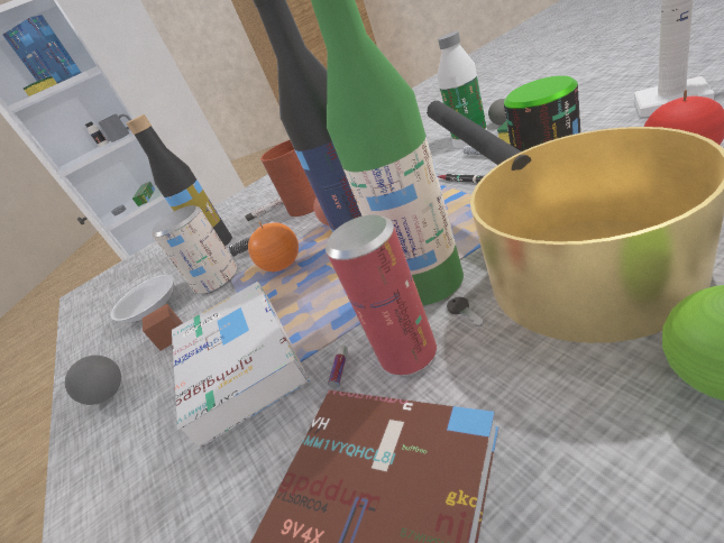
sensor-to-bottle at x=459, y=83 distance: 645 millimeters
closer: pixel x=605, y=379 or the battery at x=338, y=367: pixel x=605, y=379
range delta pixel x=232, y=248 minus pixel x=293, y=36: 240 millimeters
camera depth of the ball at x=92, y=379: 457 millimeters
the book at x=231, y=365/pixel x=45, y=103 farther from lens: pixel x=45, y=103
pixel x=486, y=82 depth from viewpoint: 936 millimeters
pixel x=705, y=212 camera depth: 268 millimeters
